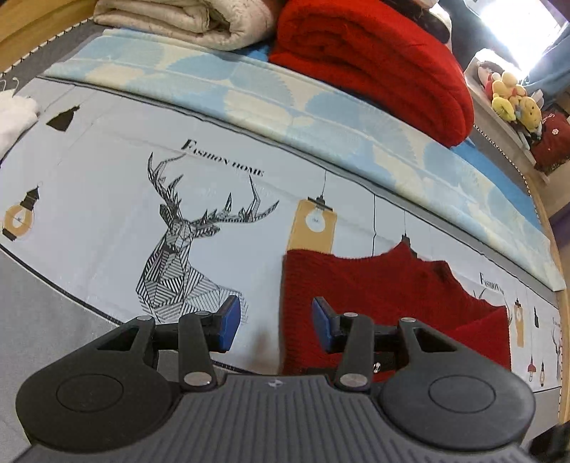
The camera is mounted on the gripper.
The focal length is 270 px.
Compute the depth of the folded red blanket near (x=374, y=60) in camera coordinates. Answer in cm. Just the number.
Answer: 45.7
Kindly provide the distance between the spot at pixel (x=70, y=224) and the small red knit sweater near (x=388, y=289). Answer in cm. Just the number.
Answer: 41.6
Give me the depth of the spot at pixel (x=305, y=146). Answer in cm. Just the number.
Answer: 41.4
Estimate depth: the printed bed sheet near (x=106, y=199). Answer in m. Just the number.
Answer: 0.276
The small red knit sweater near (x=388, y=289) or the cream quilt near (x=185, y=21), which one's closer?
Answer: small red knit sweater
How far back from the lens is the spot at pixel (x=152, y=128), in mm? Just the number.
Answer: 344
